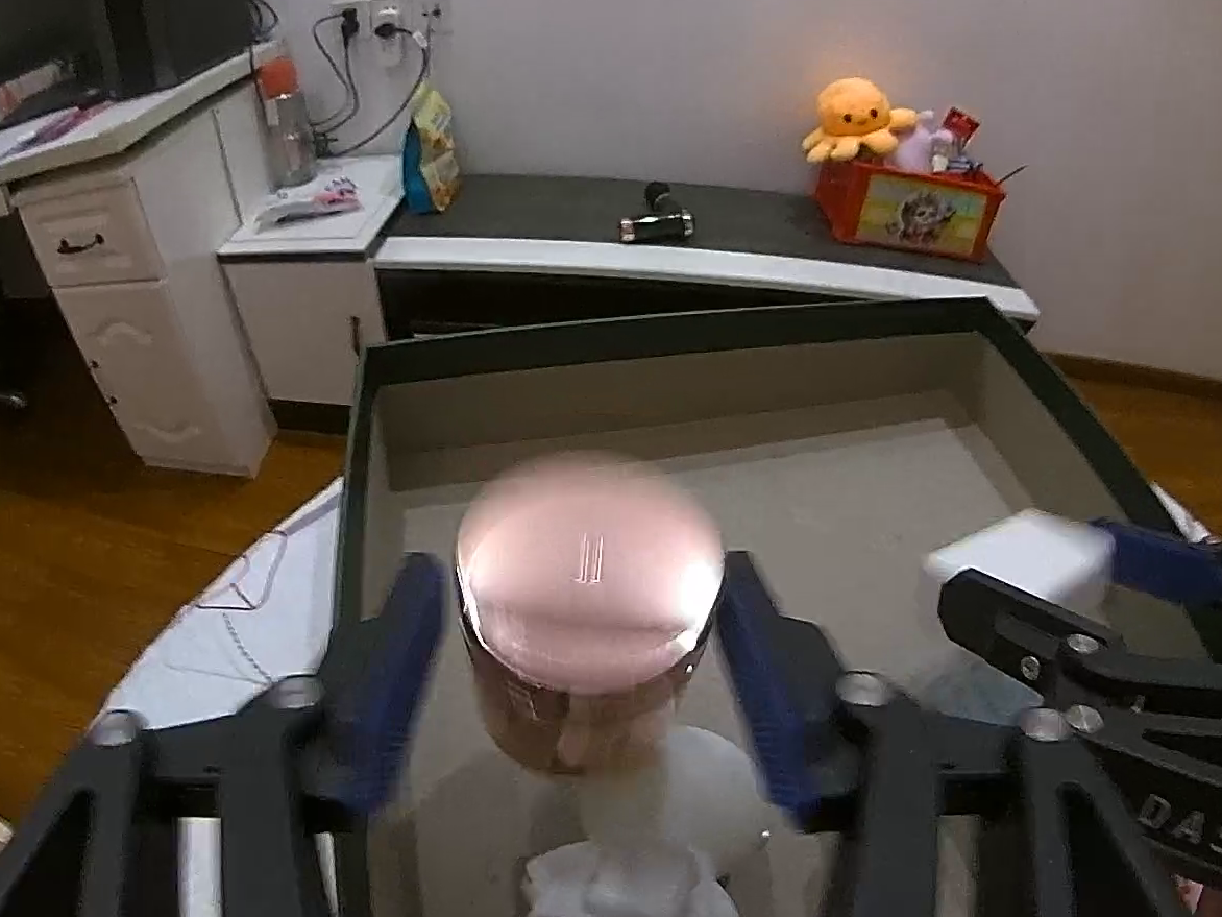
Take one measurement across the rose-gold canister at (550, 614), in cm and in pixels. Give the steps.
True span ≈ 3.6 cm
Edges: (462, 614), (710, 614)
Span in pixels = 710 − 462 = 248 px
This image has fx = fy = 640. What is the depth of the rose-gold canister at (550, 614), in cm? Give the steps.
Distance from the camera = focal length × true span / span in pixels = 640 × 3.6 / 248 = 9.3 cm
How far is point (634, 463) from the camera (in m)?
0.253
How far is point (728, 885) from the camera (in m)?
0.135
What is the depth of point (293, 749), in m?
0.066
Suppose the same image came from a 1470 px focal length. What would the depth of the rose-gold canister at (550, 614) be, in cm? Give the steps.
Distance from the camera = focal length × true span / span in pixels = 1470 × 3.6 / 248 = 21.3 cm
